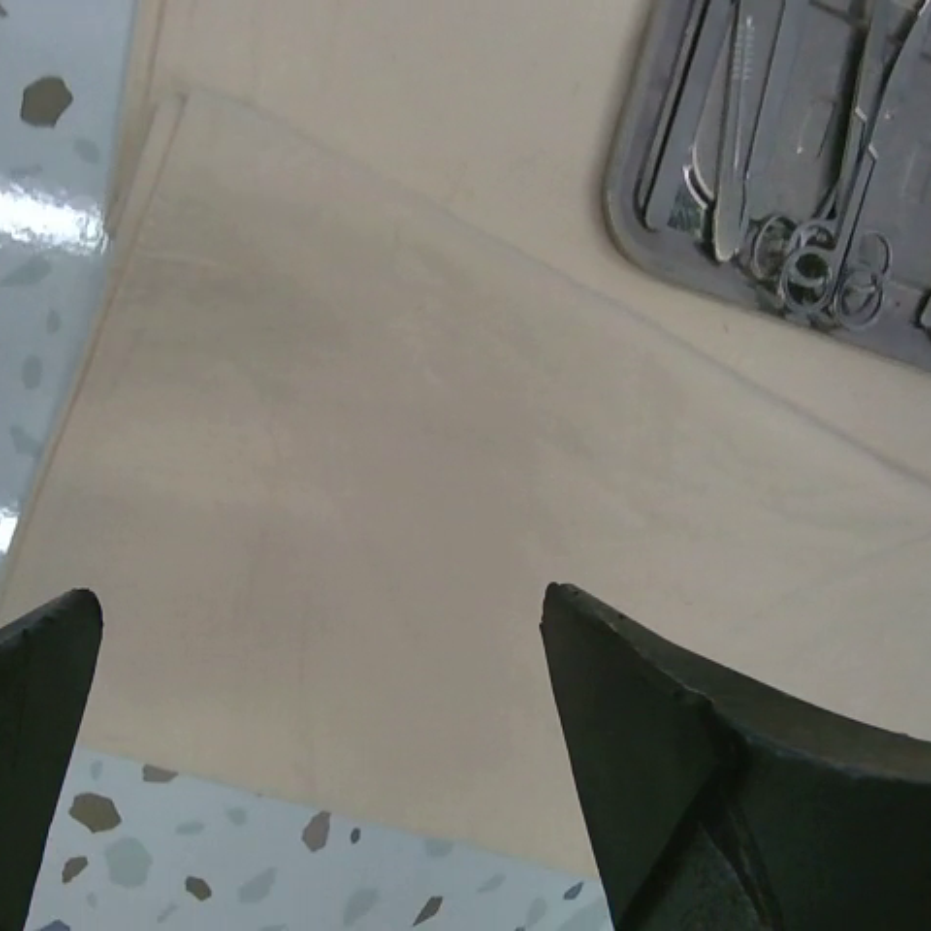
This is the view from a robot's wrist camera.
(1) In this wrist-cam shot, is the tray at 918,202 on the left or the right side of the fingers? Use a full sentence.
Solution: The tray at 918,202 is positioned to the gripper's right.
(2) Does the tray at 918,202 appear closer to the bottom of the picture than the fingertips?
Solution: No.
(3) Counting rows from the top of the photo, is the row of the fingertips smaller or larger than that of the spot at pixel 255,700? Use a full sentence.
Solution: The row number is smaller for the fingertips.
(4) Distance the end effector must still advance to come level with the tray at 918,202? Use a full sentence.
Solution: Projected onto the approach axis, the distance from the fingertips to the tray at 918,202 comes to 233 millimeters.
